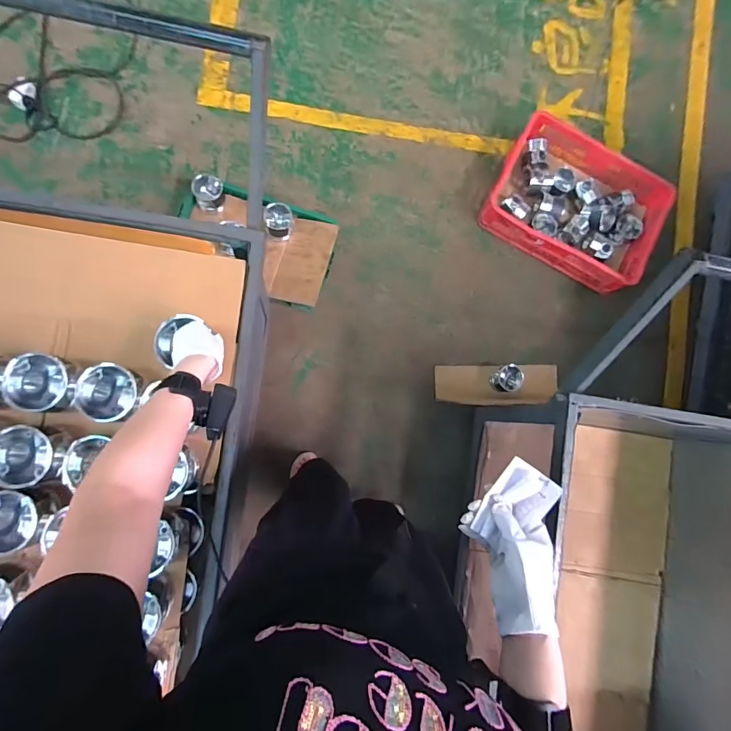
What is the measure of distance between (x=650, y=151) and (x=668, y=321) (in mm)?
694

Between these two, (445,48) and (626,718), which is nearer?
(626,718)

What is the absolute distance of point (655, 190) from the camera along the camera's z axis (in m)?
1.519

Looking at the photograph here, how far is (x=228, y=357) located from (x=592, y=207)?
1447 mm

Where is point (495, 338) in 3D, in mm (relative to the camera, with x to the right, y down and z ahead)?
(493, -99, 1558)

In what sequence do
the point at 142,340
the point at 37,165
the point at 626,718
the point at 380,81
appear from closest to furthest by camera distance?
the point at 142,340 < the point at 626,718 < the point at 37,165 < the point at 380,81

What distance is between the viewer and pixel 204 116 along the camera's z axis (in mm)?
1440

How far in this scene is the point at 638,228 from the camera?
153.3cm

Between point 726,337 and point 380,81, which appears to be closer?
point 726,337

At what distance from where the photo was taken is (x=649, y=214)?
1.532m

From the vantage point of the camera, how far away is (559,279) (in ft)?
5.116

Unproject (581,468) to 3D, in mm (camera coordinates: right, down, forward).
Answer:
(693, 331, 1300)

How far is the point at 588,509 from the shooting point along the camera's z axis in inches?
50.27

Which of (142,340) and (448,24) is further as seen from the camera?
(448,24)

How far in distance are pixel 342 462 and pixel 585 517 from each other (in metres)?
0.804

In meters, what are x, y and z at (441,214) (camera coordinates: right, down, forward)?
(0.285, -0.569, 1.556)

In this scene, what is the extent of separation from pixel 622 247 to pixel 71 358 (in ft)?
5.783

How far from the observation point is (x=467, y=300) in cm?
154.4

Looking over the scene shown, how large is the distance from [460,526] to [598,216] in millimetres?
1471

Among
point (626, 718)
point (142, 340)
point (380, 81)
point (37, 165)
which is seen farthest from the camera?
point (380, 81)

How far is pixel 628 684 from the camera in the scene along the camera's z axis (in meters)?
1.196

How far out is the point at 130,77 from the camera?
1.427 m

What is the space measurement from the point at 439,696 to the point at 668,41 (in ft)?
7.320
